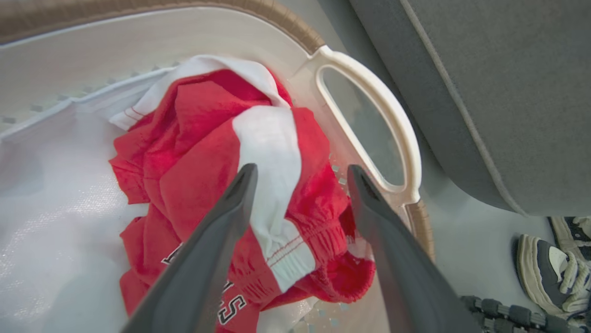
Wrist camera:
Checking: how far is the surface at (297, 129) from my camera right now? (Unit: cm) 12.9 cm
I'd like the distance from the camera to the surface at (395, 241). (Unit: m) 0.067 m
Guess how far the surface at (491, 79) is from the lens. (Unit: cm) 23.5 cm
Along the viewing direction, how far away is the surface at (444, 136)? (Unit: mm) 323 mm
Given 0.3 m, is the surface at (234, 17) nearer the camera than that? yes
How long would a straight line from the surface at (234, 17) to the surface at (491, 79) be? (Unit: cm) 26.9 cm
